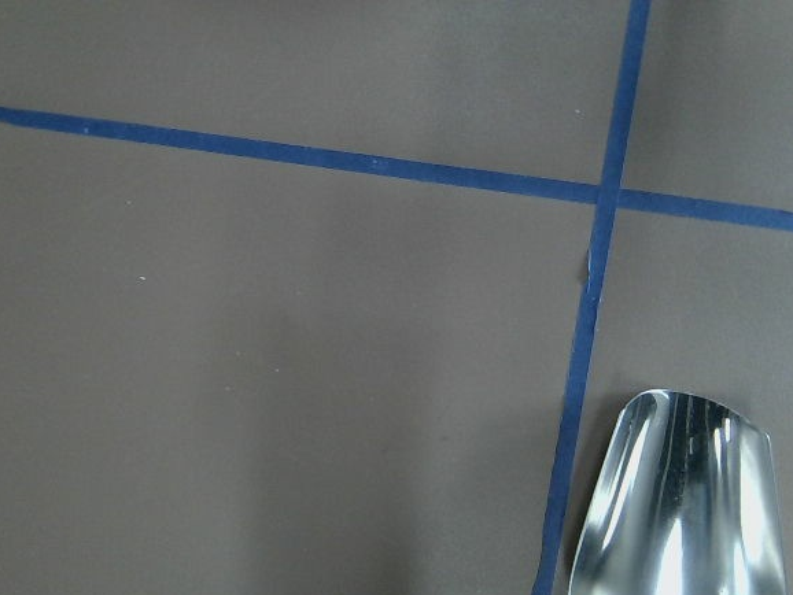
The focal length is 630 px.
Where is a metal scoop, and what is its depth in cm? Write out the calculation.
Location: (679, 562)
Endpoints: (585, 523), (778, 523)
Span in pixels = 778 - 585 = 193 px
Real span ≈ 9.0 cm
Depth = focal length · real span / span in pixels = 630 · 9.0 / 193 = 29.4 cm
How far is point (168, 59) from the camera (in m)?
0.348
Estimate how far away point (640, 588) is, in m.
0.305
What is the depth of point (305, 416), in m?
0.340
